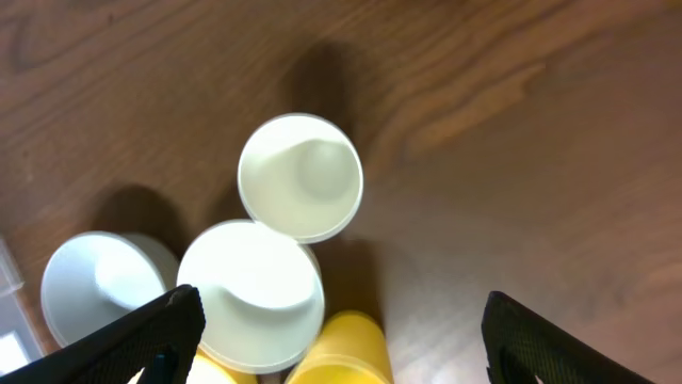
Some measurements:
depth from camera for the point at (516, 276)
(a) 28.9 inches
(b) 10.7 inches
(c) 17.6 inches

b

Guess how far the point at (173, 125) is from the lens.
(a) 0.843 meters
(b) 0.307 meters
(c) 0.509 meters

b

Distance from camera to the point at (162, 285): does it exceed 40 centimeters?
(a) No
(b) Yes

a

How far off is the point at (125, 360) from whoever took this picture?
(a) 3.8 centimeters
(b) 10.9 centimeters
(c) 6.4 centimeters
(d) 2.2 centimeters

c

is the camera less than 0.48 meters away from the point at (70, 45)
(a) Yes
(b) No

a

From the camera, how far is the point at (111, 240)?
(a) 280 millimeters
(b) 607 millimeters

a

